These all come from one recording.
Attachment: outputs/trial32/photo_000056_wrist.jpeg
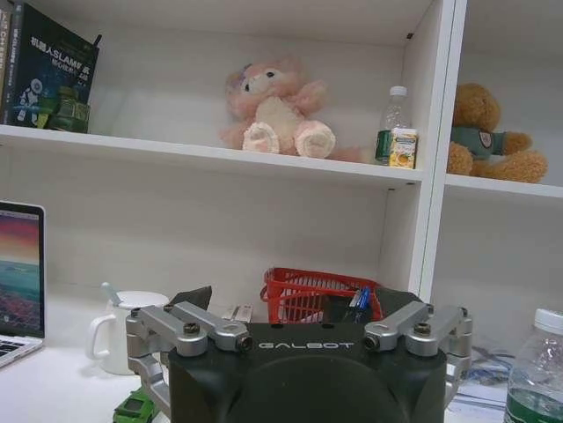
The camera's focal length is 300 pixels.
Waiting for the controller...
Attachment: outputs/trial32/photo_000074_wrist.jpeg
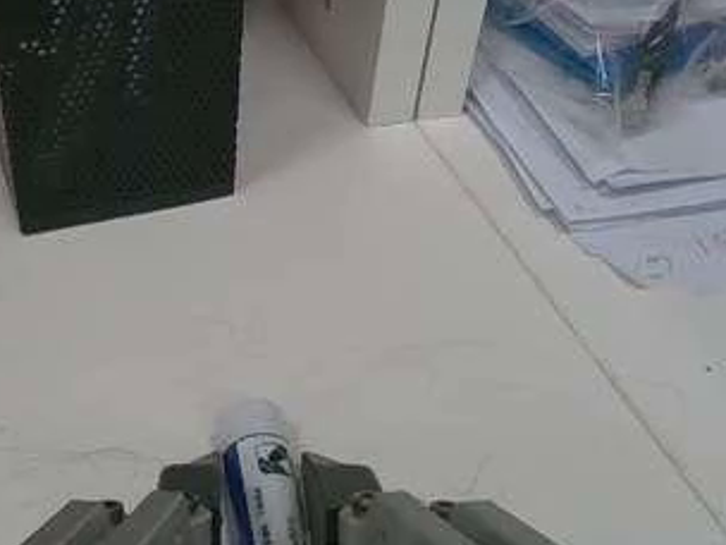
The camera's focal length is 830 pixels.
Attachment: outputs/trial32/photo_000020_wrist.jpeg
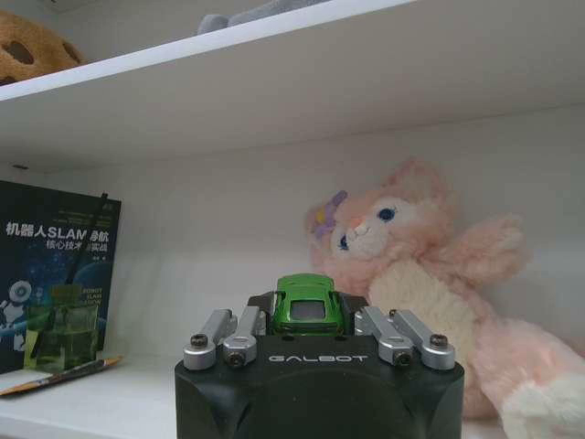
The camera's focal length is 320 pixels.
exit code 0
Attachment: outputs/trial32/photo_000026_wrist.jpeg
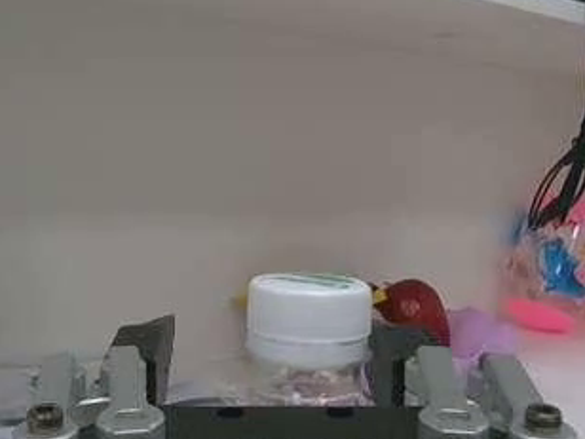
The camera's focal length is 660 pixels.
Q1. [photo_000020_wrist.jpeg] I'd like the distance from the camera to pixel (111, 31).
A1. approx. 63.3 centimeters

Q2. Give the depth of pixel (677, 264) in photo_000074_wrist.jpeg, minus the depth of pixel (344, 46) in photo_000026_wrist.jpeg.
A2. -48.2 centimeters

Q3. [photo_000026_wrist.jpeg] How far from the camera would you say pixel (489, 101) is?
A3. approx. 93.8 centimeters

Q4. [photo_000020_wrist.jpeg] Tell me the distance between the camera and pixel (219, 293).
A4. approx. 48.0 centimeters

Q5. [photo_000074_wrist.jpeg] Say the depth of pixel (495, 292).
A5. approx. 25.8 centimeters

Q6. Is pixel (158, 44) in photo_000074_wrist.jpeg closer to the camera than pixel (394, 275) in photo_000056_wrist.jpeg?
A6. yep

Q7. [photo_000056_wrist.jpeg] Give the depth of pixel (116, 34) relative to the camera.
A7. approx. 80.5 centimeters

